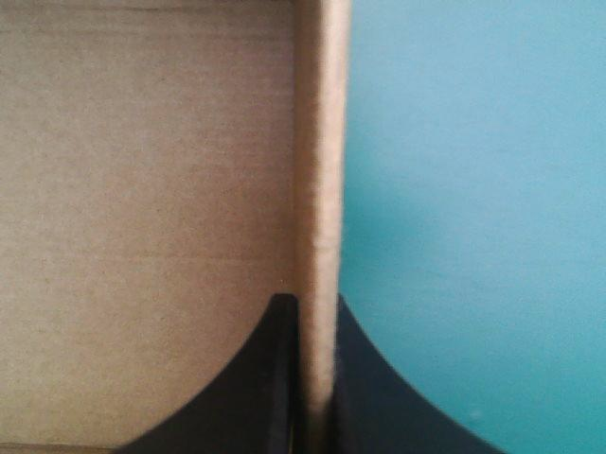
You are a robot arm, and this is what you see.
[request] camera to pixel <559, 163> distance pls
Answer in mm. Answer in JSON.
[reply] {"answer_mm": 174}
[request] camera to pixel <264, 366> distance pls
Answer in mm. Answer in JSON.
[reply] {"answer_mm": 84}
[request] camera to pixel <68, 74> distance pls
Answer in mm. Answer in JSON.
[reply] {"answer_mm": 158}
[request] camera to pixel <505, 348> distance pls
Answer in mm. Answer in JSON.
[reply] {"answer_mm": 186}
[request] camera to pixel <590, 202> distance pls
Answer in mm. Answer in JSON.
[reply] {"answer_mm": 176}
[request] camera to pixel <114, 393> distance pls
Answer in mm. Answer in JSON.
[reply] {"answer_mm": 188}
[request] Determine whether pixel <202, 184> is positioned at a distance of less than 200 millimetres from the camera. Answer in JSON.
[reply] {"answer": true}
